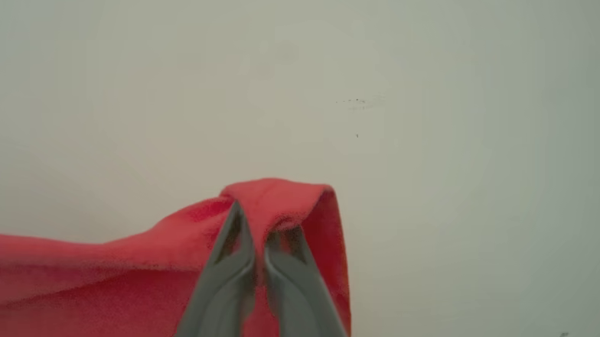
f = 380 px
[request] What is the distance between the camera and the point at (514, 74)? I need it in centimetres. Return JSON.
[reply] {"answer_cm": 31.5}
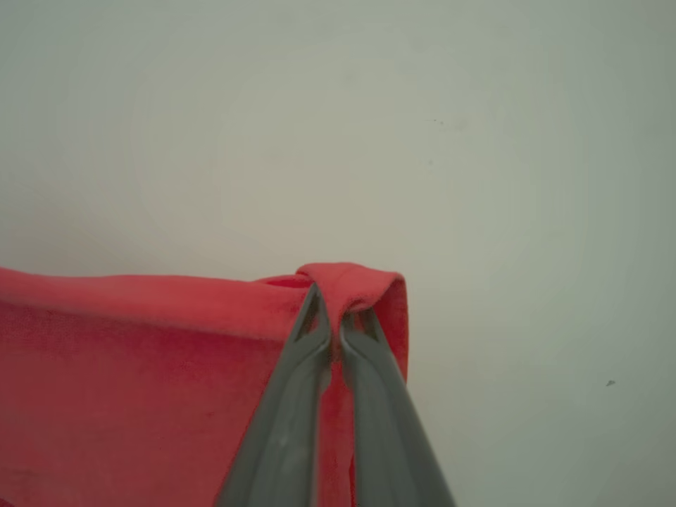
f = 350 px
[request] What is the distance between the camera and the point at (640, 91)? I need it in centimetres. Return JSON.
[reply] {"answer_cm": 26.2}
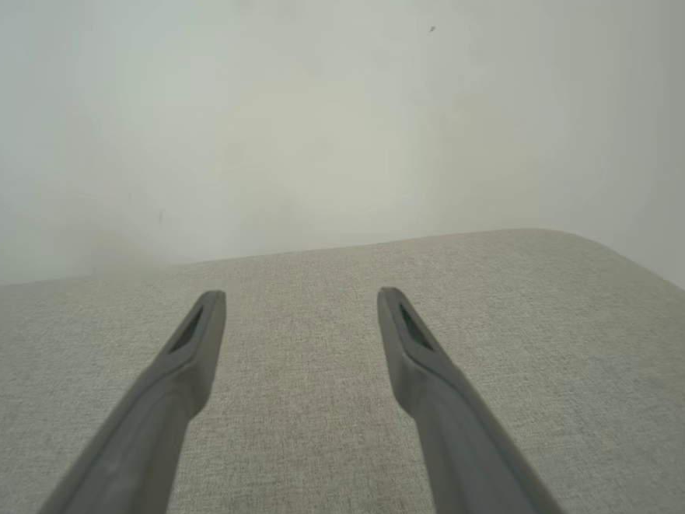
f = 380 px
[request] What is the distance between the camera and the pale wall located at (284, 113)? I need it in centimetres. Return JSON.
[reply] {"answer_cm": 50.9}
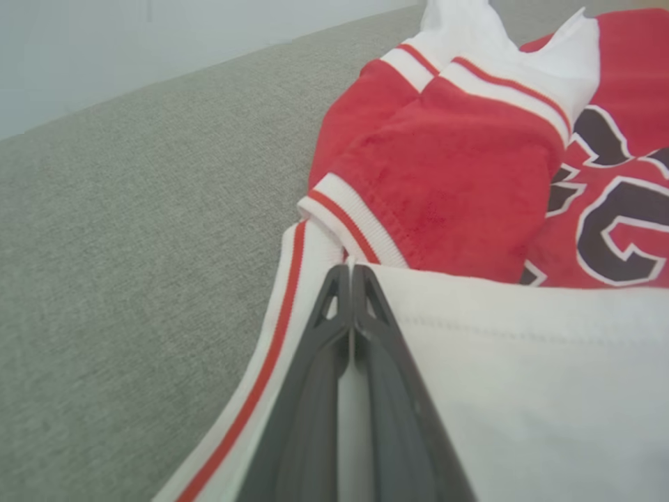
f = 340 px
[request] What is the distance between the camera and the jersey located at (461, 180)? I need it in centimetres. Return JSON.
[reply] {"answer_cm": 12.7}
